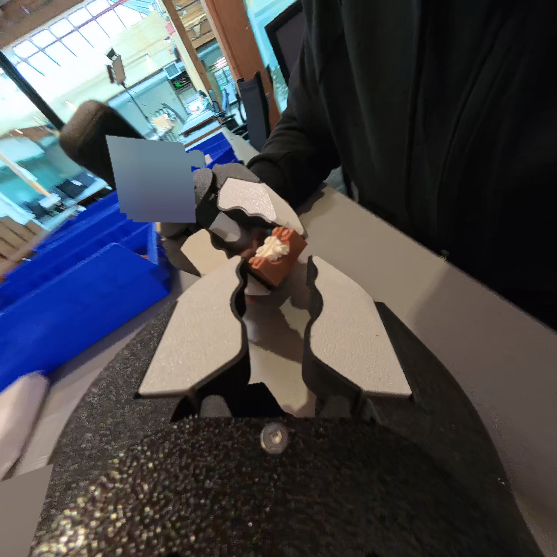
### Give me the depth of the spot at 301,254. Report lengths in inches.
11.4 inches

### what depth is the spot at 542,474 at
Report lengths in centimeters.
10.6 centimeters

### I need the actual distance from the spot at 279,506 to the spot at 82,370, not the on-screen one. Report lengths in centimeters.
37.3 centimeters

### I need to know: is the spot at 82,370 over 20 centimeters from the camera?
yep

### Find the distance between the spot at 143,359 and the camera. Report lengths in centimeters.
6.9 centimeters

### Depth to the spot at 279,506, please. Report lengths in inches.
1.6 inches

